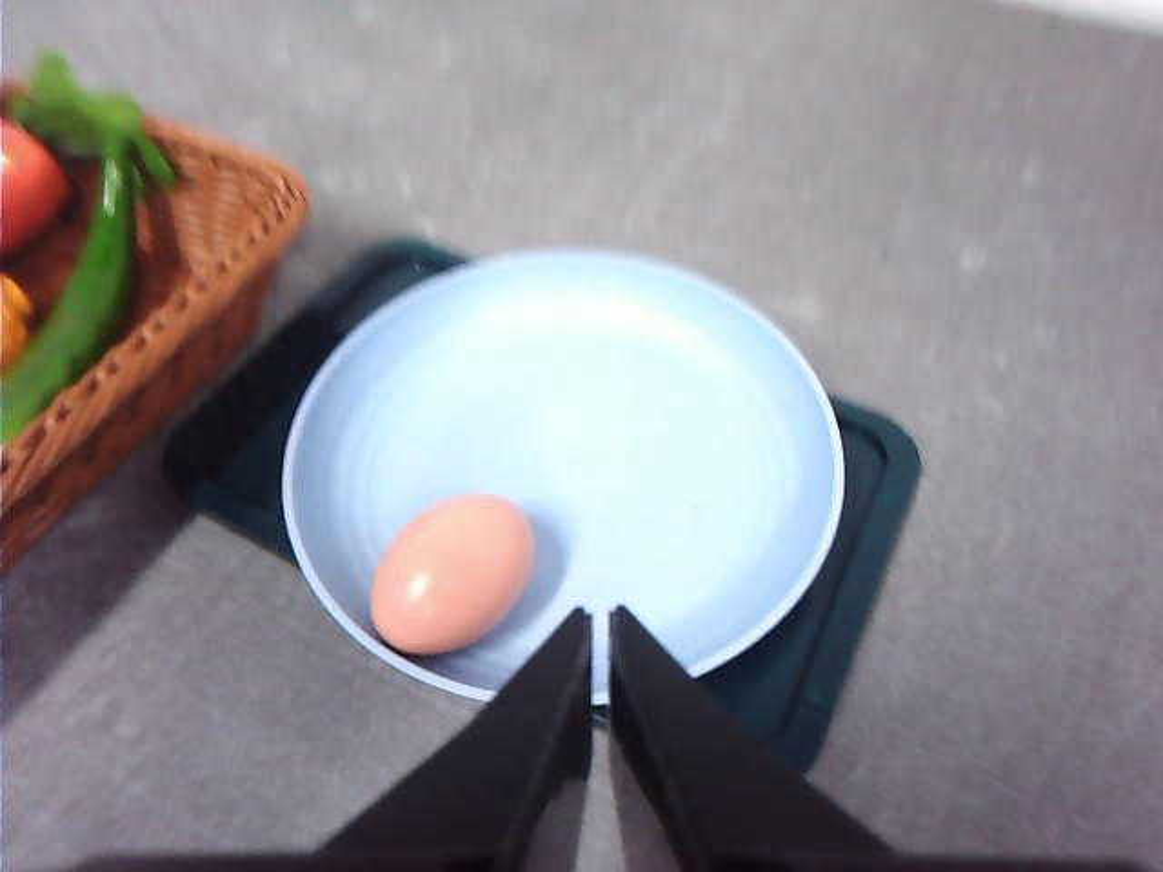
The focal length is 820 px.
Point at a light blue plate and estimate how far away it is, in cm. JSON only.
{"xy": [600, 418], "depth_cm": 33.2}
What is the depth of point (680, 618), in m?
0.278
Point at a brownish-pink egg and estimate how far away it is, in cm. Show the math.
Location: (453, 574)
Edges: (394, 648), (508, 502)
Size in the image = sqrt((508 - 394)**2 + (648 - 502)**2) = 185 px
Physical size ~ 5.9 cm
Depth = focal length * physical size / size in the image = 820 * 5.9 / 185 = 26.2 cm
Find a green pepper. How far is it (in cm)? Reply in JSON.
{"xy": [82, 300], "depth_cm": 33.0}
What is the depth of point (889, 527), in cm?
30.3
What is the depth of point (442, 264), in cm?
39.2
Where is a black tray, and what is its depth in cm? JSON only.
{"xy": [854, 545], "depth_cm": 29.9}
